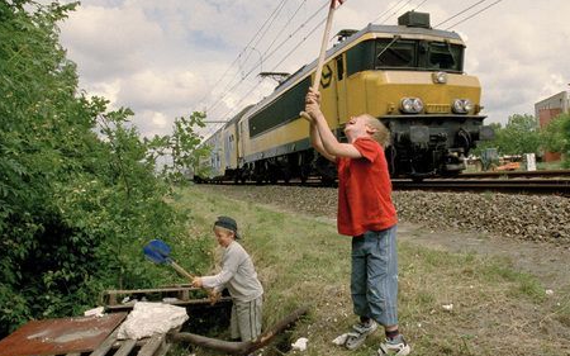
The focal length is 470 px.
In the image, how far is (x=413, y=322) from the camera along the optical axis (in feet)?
11.8

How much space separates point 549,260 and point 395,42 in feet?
23.7

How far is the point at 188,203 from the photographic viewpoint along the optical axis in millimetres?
14117

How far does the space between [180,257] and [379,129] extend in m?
3.54

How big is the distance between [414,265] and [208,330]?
2349 mm

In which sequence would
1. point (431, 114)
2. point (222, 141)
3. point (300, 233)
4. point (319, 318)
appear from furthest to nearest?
1. point (222, 141)
2. point (431, 114)
3. point (300, 233)
4. point (319, 318)

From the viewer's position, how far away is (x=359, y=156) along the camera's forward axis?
10.1ft

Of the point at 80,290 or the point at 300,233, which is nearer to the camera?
the point at 80,290

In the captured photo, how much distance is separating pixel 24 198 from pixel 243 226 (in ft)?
17.5

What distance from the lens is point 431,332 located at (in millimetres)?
3379

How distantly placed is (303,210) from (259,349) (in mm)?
7465

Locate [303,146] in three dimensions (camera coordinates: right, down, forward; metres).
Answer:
(0.62, -1.02, 15.07)

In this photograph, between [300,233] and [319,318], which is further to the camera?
[300,233]

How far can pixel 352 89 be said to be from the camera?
37.2ft

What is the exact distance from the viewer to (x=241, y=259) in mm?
4322

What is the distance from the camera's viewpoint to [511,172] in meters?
14.1

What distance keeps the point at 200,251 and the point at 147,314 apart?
2634mm

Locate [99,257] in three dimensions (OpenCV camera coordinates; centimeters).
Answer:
(-200, 87, 543)

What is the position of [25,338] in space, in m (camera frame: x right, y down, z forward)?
(-1.87, 1.17, 3.70)

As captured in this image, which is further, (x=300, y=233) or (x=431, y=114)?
(x=431, y=114)

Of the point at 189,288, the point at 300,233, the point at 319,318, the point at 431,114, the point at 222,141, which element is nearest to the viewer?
the point at 319,318

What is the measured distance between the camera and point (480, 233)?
6882mm

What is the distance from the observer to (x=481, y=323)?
11.3 ft
